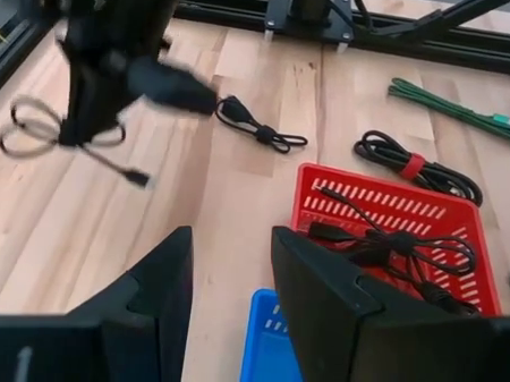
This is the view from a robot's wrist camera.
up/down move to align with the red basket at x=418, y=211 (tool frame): Down by 7.9 cm
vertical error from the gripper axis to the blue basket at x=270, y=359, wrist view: Down by 16.9 cm
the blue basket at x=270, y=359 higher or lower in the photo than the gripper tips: Lower
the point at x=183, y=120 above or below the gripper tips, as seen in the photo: Above
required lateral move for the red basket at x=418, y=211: Right
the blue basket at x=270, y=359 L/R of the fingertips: Right
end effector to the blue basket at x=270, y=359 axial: 12.1 cm
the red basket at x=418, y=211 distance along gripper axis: 19.8 cm
